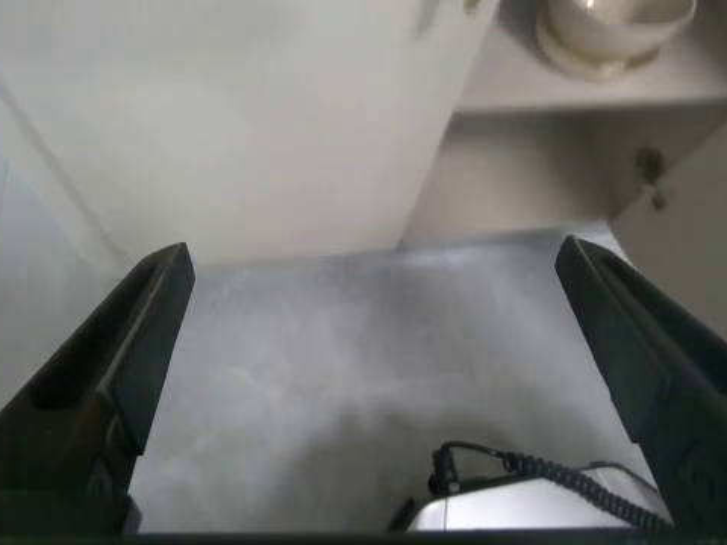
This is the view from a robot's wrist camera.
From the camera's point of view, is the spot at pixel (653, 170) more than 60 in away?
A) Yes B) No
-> B
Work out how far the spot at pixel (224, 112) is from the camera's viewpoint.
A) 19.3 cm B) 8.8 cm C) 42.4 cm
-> C
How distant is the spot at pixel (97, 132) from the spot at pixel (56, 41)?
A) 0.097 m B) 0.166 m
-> A
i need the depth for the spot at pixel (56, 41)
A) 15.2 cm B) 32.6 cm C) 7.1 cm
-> B
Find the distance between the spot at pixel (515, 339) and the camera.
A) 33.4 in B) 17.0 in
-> A
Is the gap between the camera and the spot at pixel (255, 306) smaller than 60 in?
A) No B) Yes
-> B
